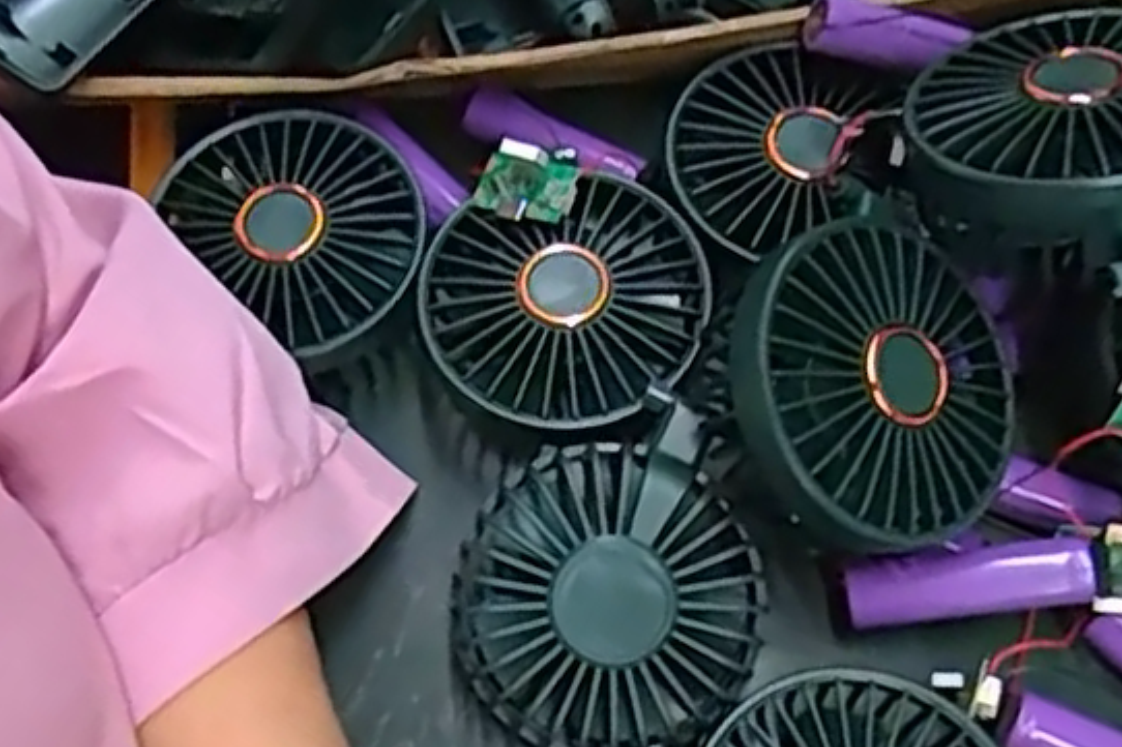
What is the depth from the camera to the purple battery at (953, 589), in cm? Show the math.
Opposite edges: (843, 595), (1094, 566)
Physical size across the view ≈ 7.1 cm
Size in pixels = √((1094 − 843)² + (595 − 566)²) = 253 px
Focal length ≈ 1240 px
Distance = focal length × physical size ÷ size in pixels = 1240 × 7.1 ÷ 253 = 34.8 cm
